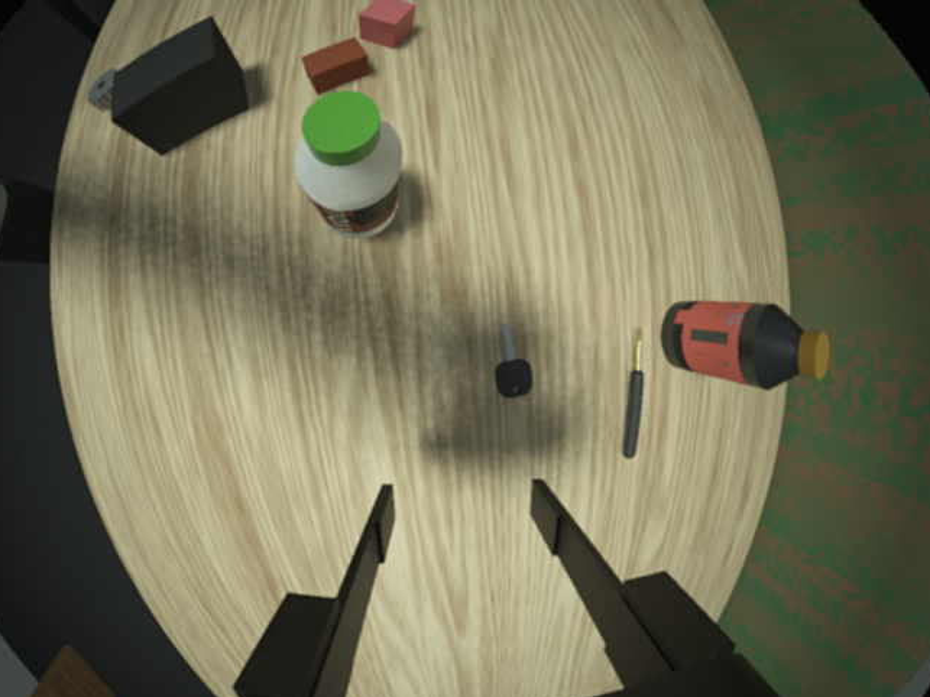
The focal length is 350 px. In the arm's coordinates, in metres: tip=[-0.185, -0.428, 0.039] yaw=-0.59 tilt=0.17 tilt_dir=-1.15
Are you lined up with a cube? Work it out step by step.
Cube: pixel (386, 22)
Where the gripper would land: (438, 442)
Error right in the image ≈ -0.036 m
Error up in the image ≈ 0.304 m
Image right, in the arm's axes = (cos(yaw), sin(yaw)) = (cos(-0.59), sin(-0.59)) = (0.831, -0.556)
Image up, in the arm's axes = (-sin(yaw), cos(yaw)) = (0.556, 0.831)
Move = error right · image right + error up · image up = -0.036 · (0.831, -0.556) + 0.304 · (0.556, 0.831) = (0.139, 0.273) m
New position = tip + move = (-0.185, -0.428) + (0.139, 0.273) = (-0.046, -0.155) m
Length of the move = √(0.139² + 0.273²) = 0.306 m
Lined up (within 0.02 m)? 0.306 ≥ 0.02, so no
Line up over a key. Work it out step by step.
Key: pixel (512, 370)
Where the gripper would land: (438, 442)
Error right in the image ≈ 0.051 m
Error up in the image ≈ 0.048 m
Image right, in the arm's axes = (cos(yaw), sin(yaw)) = (cos(-0.59), sin(-0.59)) = (0.831, -0.556)
Image up, in the arm's axes = (-sin(yaw), cos(yaw)) = (0.556, 0.831)
Move = error right · image right + error up · image up = 0.051 · (0.831, -0.556) + 0.048 · (0.556, 0.831) = (0.069, 0.012) m
New position = tip + move = (-0.185, -0.428) + (0.069, 0.012) = (-0.116, -0.416) m
Length of the move = √(0.069² + 0.012²) = 0.070 m
Lined up to begin with (within 0.02 m)? 0.070 ≥ 0.02, so no
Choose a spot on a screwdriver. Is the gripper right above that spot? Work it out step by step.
Screwdriver: pixel (634, 404)
Where the gripper would land: (438, 442)
Error right in the image ≈ 0.153 m
Error up in the image ≈ 0.021 m
Image right, in the arm's axes = (cos(yaw), sin(yaw)) = (cos(-0.59), sin(-0.59)) = (0.831, -0.556)
Image up, in the arm's axes = (-sin(yaw), cos(yaw)) = (0.556, 0.831)
Move = error right · image right + error up · image up = 0.153 · (0.831, -0.556) + 0.021 · (0.556, 0.831) = (0.139, -0.068) m
New position = tip + move = (-0.185, -0.428) + (0.139, -0.068) = (-0.046, -0.496) m
Length of the move = √(0.139² + (-0.068)²) = 0.155 m
Lined up (within 0.02 m)? 0.155 ≥ 0.02, so no
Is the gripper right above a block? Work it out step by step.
Block: pixel (336, 65)
Where the gripper would land: (438, 442)
Error right in the image ≈ -0.068 m
Error up in the image ≈ 0.262 m
Image right, in the arm's axes = (cos(yaw), sin(yaw)) = (cos(-0.59), sin(-0.59)) = (0.831, -0.556)
Image up, in the arm's axes = (-sin(yaw), cos(yaw)) = (0.556, 0.831)
Move = error right · image right + error up · image up = -0.068 · (0.831, -0.556) + 0.262 · (0.556, 0.831) = (0.089, 0.256) m
New position = tip + move = (-0.185, -0.428) + (0.089, 0.256) = (-0.096, -0.172) m
Length of the move = √(0.089² + 0.256²) = 0.271 m
Lined up (within 0.02 m)? 0.271 ≥ 0.02, so no
